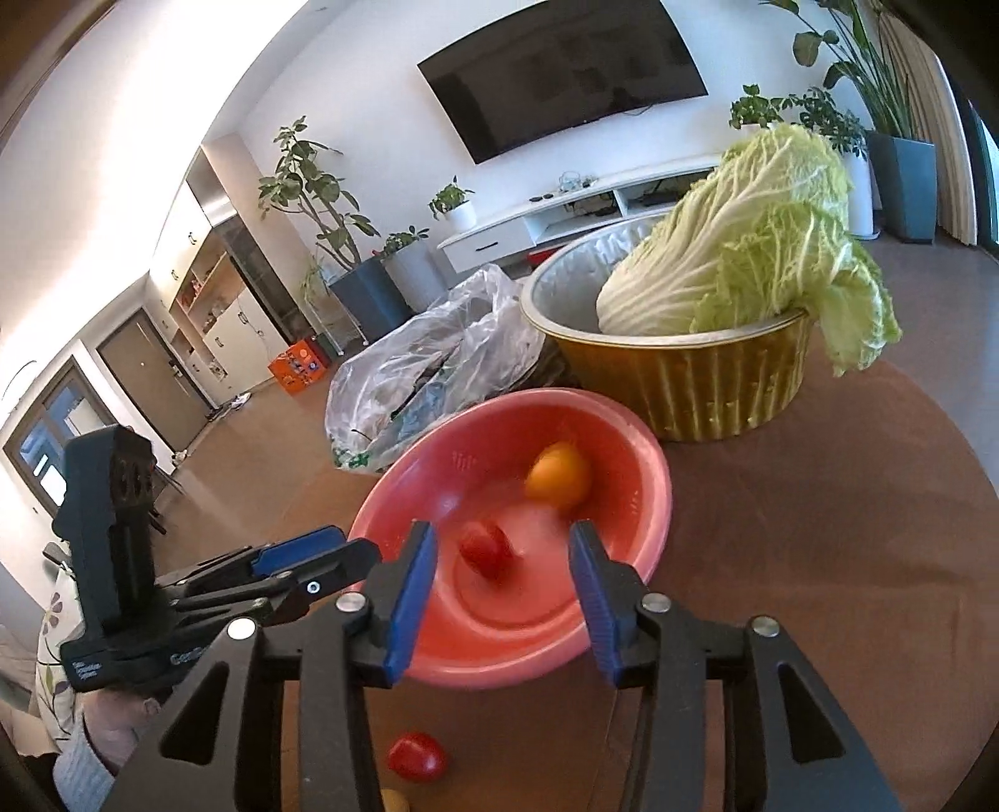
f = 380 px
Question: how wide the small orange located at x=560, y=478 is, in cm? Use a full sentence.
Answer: The small orange located at x=560, y=478 is roughly 3.8 centimeters across.

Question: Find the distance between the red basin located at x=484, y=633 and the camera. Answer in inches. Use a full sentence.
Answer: The distance between the lens and the red basin located at x=484, y=633 is 7.9 inches.

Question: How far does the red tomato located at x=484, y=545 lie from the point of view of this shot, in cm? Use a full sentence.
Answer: The red tomato located at x=484, y=545 appears at a camera distance of 22.2 centimeters.

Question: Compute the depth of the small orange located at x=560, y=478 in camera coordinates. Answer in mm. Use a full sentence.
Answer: Seen from the camera, the small orange located at x=560, y=478 lies at a depth of 229 millimeters.

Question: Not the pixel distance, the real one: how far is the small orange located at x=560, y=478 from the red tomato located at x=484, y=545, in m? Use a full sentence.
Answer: The distance of the small orange located at x=560, y=478 from the red tomato located at x=484, y=545 is about 0.061 meters.

